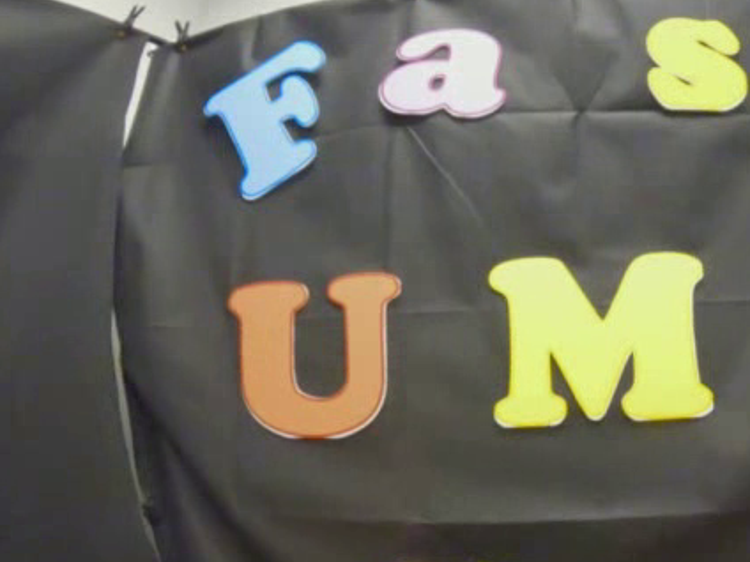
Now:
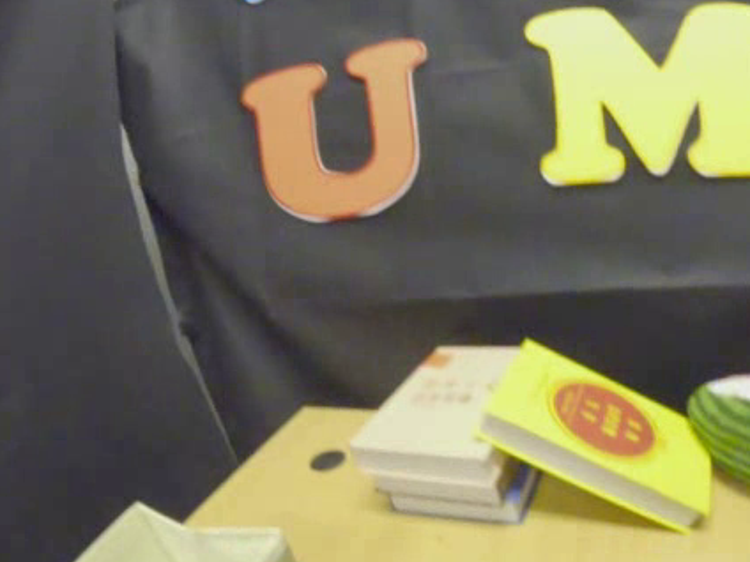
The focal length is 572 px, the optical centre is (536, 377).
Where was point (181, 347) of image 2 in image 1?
[143, 525]
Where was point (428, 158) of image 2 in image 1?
[394, 393]
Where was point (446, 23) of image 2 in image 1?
[420, 258]
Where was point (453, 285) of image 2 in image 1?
[409, 510]
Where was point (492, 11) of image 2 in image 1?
[462, 250]
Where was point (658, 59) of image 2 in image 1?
[601, 310]
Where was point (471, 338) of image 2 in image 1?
[426, 559]
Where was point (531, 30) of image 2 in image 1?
[494, 277]
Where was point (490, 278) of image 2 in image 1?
[442, 504]
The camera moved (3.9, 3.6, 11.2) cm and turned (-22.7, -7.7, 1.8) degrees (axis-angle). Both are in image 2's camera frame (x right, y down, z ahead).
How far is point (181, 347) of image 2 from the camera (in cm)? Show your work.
Same point in image 1: (143, 525)
Lens distortion: too large to triangulate
Depth ~ 93.9 cm
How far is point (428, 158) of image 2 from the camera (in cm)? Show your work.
Same point in image 1: (394, 393)
Lens distortion: too large to triangulate
Depth ~ 72.2 cm
